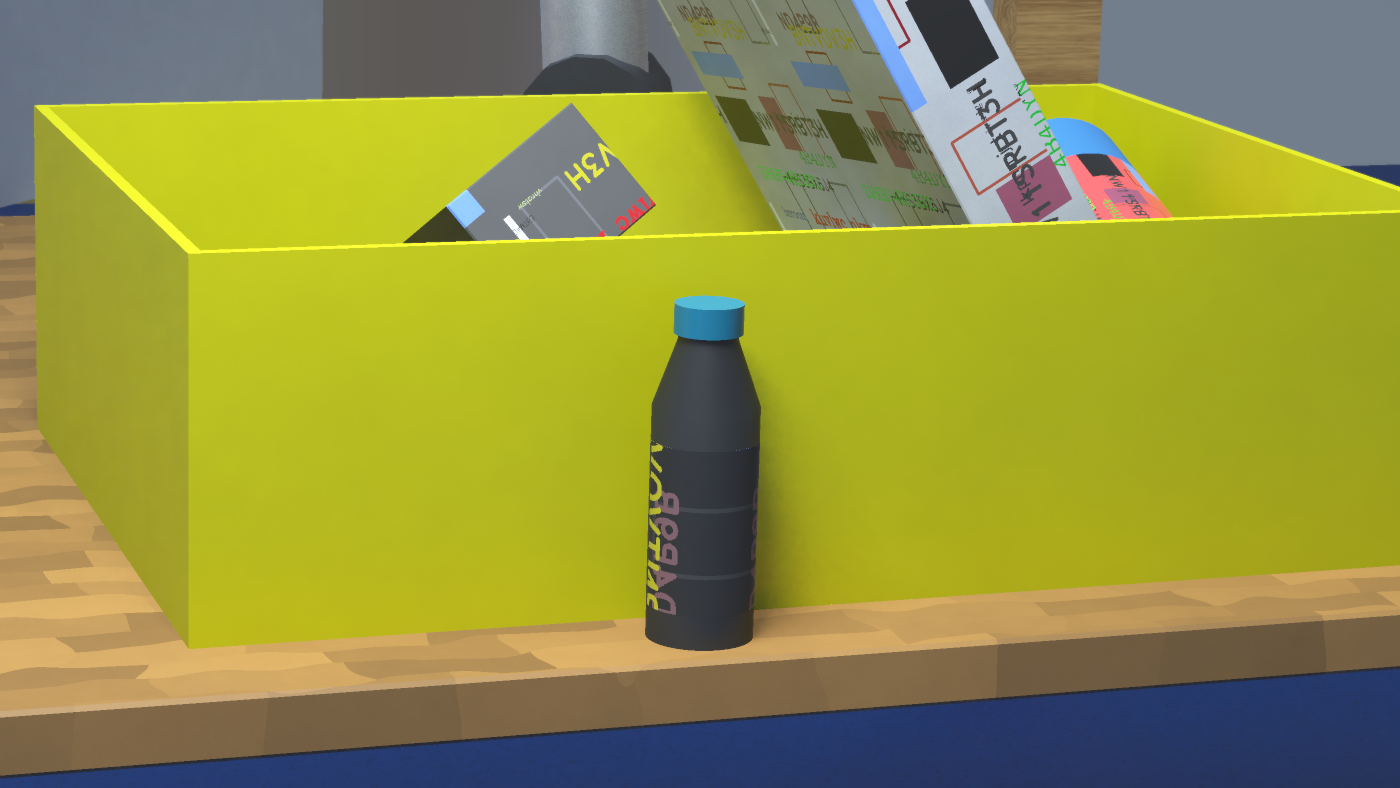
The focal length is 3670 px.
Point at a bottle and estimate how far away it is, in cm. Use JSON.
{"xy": [703, 484], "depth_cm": 155.1}
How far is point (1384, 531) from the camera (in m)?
1.73
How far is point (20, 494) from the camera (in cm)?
178.4
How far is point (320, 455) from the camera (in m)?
1.55
